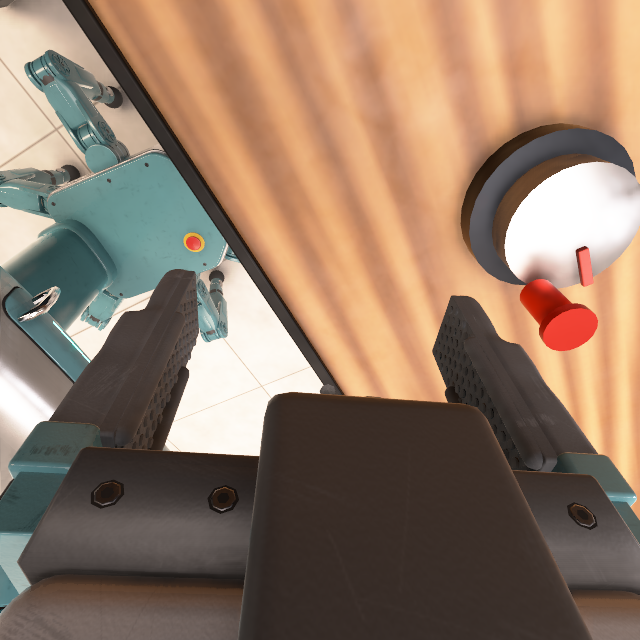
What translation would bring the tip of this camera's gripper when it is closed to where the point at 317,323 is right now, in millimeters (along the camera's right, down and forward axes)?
(-3, 5, 159)

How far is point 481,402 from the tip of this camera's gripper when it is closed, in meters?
0.065

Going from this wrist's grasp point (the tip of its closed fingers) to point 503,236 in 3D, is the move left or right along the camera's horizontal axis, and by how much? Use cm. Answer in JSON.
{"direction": "right", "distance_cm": 10.6}

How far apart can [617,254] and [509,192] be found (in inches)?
2.93

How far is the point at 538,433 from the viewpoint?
0.099 meters

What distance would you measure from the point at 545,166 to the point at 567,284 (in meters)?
0.074

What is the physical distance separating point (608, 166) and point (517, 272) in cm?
6.9

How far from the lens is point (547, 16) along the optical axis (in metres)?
0.212

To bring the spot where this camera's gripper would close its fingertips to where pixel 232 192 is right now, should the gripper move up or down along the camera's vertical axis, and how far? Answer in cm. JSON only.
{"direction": "up", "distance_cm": 7.9}

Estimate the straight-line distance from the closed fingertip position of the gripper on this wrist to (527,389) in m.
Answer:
0.076

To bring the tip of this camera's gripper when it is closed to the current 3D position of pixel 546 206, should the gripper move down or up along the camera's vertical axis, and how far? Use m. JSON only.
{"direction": "up", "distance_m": 0.059}

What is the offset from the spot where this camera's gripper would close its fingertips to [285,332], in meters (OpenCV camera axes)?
(-0.120, 0.046, 1.245)

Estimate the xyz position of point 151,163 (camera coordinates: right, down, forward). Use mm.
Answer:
(-345, -320, 831)

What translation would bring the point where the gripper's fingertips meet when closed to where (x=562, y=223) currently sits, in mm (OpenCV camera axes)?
(133, -51, 65)

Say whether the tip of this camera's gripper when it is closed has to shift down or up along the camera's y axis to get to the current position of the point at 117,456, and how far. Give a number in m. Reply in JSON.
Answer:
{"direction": "down", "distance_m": 0.026}

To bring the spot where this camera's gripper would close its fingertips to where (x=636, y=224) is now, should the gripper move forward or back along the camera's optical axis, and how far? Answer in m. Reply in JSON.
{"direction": "forward", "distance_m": 0.072}

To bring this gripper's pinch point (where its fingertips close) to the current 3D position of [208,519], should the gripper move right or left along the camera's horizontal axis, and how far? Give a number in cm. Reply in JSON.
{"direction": "left", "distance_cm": 1.8}

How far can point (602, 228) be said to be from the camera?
22.6 centimetres

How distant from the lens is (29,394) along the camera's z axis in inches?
12.02

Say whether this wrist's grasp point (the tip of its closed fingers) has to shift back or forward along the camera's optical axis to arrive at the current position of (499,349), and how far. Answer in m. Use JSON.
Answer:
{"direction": "back", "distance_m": 0.033}
